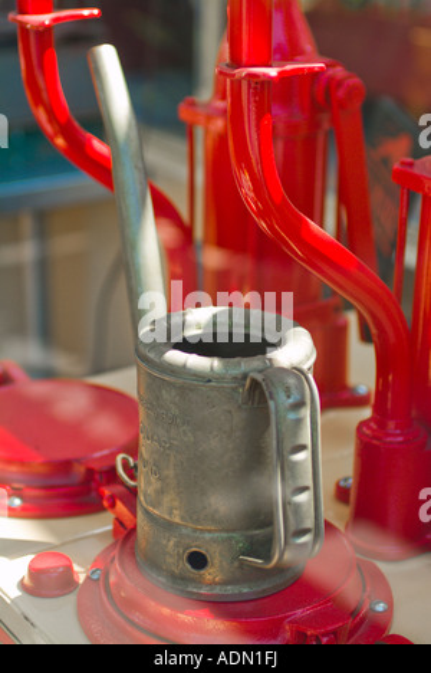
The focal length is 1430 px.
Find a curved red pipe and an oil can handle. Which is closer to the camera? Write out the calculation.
Curved red pipe: at (318, 249), depth ≈ 92.2 cm
Oil can handle: at (292, 465), depth ≈ 82.4 cm
Comparison: 82.4 < 92.2
Closer to the camera: oil can handle
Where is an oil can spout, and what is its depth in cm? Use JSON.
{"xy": [130, 180], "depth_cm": 99.0}
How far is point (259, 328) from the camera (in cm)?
90.8
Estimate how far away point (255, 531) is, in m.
0.876
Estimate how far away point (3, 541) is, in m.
1.006
